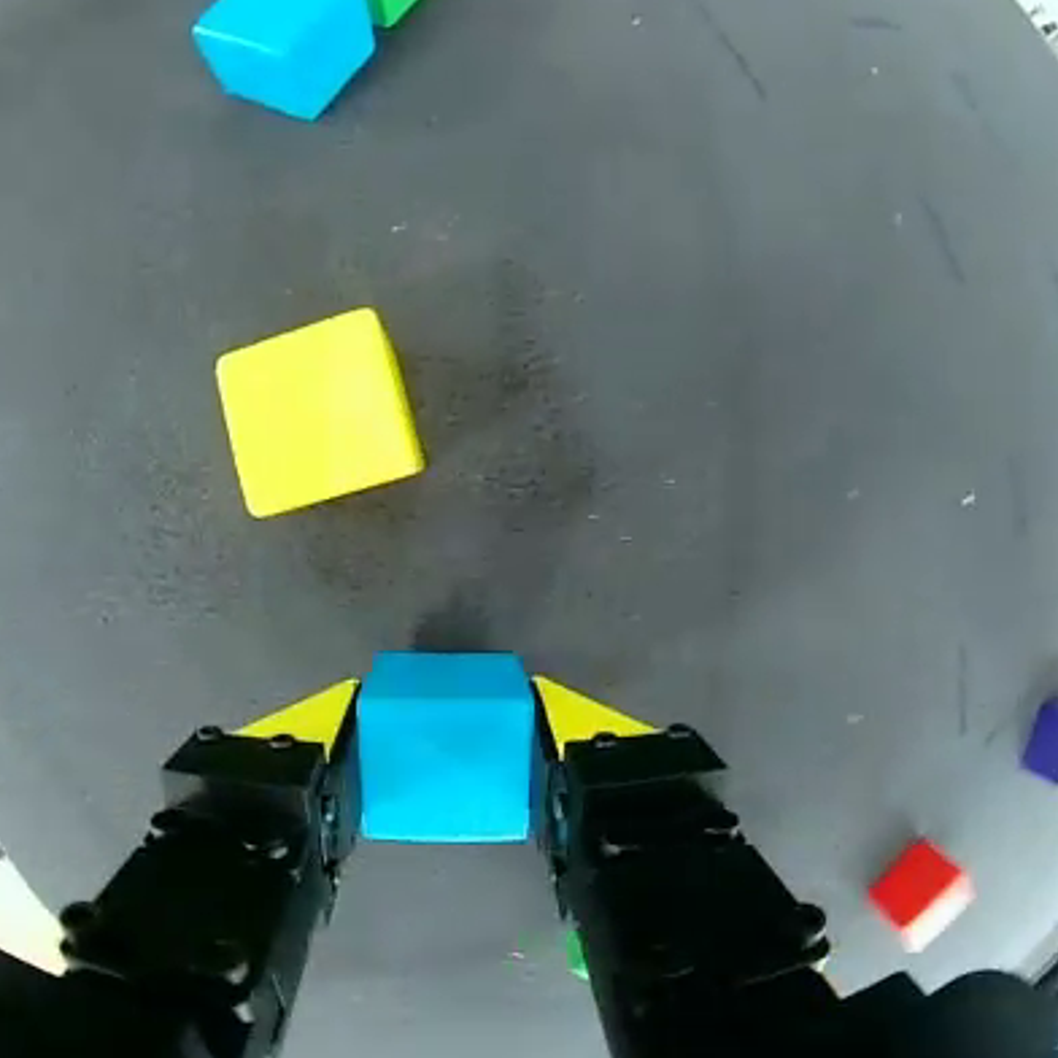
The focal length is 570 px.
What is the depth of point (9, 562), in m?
0.122
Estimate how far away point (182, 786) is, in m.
0.064
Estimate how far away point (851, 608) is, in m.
0.123
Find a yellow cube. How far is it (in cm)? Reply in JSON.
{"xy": [314, 398], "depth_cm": 9.1}
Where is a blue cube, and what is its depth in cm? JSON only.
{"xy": [290, 33], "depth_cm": 9.2}
